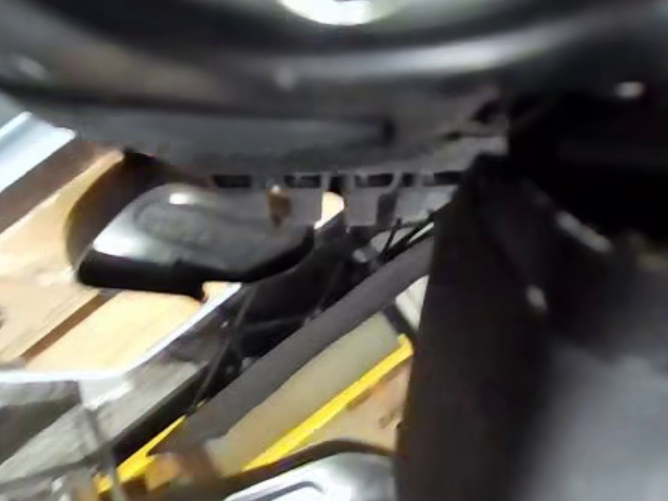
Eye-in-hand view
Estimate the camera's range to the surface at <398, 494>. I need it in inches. 3 inches
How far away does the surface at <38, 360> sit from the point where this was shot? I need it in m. 0.51 metres
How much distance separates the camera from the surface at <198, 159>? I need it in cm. 7 centimetres
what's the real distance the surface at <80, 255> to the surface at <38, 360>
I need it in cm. 23 centimetres
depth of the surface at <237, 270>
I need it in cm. 52 centimetres
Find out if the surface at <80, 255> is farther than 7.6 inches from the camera yes
